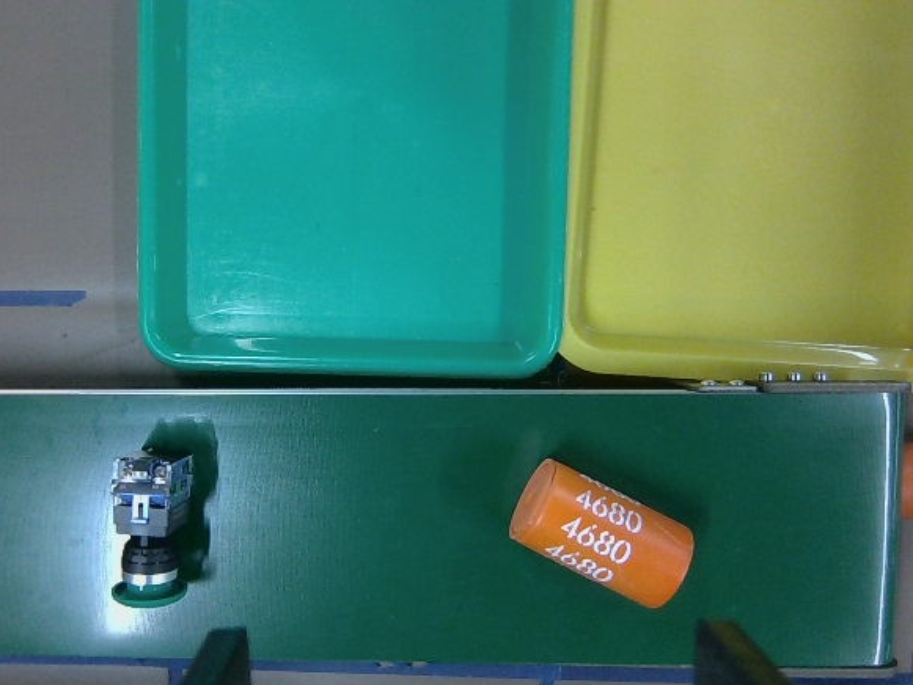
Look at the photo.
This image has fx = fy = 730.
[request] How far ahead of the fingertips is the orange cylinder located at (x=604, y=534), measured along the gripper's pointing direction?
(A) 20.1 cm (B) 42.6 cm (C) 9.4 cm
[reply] A
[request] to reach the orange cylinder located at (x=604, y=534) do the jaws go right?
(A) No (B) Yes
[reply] B
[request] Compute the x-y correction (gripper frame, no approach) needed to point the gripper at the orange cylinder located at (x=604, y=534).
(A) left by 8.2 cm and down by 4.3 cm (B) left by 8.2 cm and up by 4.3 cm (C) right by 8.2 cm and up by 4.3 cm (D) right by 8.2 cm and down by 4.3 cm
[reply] D
